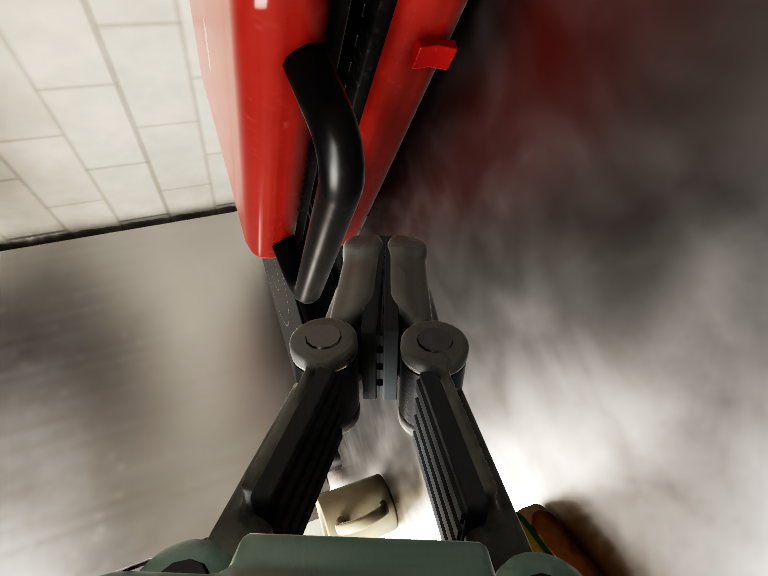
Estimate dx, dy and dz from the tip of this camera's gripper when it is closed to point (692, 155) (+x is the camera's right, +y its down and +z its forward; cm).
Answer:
(10.0, -4.4, 1.3)

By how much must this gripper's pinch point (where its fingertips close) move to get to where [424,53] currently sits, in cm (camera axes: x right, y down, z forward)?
(2.0, -11.5, 8.7)

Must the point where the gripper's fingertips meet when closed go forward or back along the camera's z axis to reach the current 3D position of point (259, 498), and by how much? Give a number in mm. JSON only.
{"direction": "back", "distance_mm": 63}

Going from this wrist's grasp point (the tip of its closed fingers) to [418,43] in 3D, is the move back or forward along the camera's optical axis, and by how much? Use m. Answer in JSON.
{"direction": "forward", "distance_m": 0.084}

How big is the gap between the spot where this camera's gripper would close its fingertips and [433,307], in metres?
0.020

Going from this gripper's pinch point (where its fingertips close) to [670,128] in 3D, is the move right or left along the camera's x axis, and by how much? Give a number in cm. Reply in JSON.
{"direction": "right", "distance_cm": 9.5}

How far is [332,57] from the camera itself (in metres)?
0.232

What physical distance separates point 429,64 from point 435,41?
0.040ft

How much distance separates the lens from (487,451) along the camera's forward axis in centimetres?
8.8

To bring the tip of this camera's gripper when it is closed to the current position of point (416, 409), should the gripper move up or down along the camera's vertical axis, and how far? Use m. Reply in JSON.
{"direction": "down", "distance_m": 0.024}

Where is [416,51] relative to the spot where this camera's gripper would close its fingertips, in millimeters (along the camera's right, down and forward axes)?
(16, -115, 87)

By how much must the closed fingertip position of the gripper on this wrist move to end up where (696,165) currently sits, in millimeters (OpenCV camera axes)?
(101, -41, 13)

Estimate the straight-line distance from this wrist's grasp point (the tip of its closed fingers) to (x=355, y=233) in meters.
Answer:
0.309

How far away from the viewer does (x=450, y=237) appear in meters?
0.313

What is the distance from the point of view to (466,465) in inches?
3.05

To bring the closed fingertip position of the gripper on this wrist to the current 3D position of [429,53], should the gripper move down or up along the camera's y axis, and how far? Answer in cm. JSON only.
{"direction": "up", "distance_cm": 11.5}

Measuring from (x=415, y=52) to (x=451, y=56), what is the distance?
0.061 feet

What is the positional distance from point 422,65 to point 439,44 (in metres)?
0.013

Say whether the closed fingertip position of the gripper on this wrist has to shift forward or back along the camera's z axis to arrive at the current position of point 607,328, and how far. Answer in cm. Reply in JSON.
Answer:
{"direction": "forward", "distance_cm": 6.4}

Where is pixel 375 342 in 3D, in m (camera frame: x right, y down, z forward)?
(-0.002, 0.013, 0.107)
